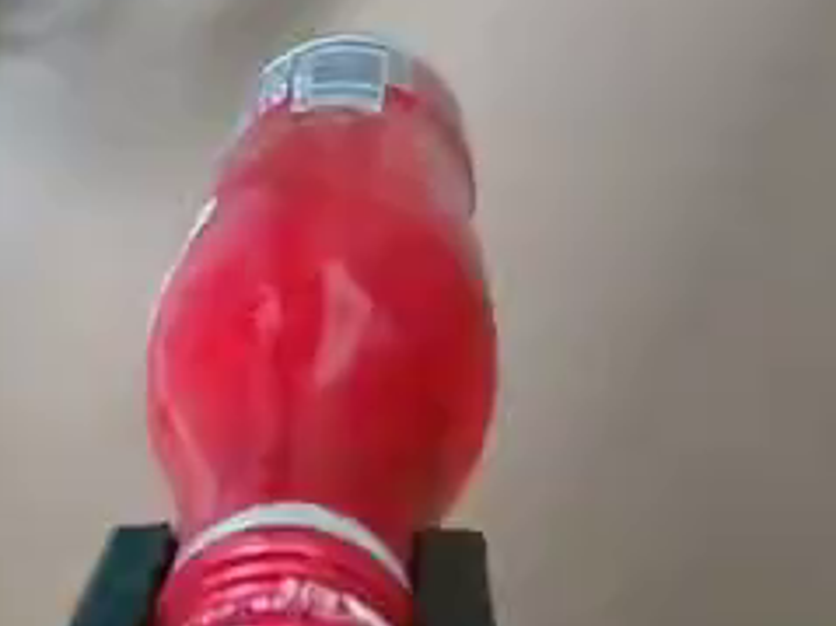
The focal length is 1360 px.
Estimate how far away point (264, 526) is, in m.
0.14
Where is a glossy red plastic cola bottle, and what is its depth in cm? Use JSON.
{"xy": [320, 358], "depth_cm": 16.5}
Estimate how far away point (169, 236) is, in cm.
54.3
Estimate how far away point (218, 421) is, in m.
0.16
